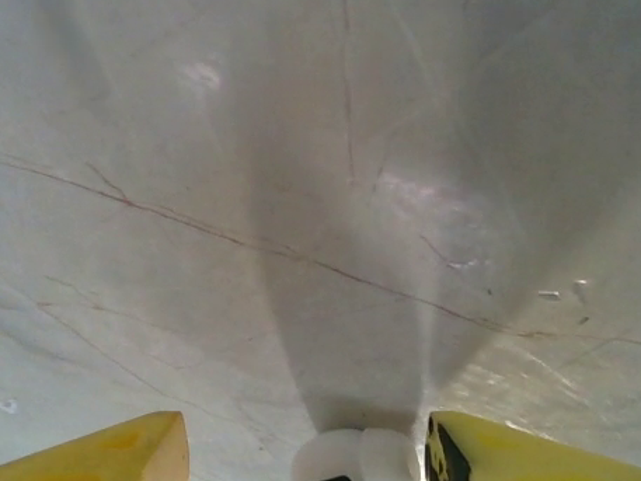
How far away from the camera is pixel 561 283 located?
0.070 m

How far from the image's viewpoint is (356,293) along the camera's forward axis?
0.080 meters

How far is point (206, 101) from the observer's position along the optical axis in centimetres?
6.5

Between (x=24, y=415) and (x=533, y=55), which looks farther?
(x=24, y=415)

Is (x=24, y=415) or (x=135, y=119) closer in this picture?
(x=135, y=119)

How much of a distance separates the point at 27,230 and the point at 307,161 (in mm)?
53

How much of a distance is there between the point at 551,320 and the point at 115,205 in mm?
63

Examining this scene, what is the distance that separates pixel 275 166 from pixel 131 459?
43 mm

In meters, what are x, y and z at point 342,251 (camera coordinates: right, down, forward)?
(0.003, 0.002, 0.076)

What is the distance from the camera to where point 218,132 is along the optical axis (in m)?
0.067

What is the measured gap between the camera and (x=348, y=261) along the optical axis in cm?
7.7

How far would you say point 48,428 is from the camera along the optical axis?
5.56 inches

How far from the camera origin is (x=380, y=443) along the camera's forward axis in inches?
3.87

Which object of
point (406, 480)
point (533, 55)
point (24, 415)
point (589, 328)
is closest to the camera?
point (533, 55)

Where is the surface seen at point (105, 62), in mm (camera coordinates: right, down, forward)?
(-26, -21, 65)

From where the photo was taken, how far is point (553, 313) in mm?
74

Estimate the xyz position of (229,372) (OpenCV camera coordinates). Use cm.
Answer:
(-1.7, 2.4, 10.2)

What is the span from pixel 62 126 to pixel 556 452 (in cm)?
8.0

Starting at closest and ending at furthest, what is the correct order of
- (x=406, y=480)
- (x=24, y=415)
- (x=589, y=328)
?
(x=589, y=328) < (x=406, y=480) < (x=24, y=415)

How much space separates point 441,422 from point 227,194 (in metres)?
0.047

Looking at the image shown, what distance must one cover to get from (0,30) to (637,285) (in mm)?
83

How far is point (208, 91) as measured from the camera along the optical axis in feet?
0.210
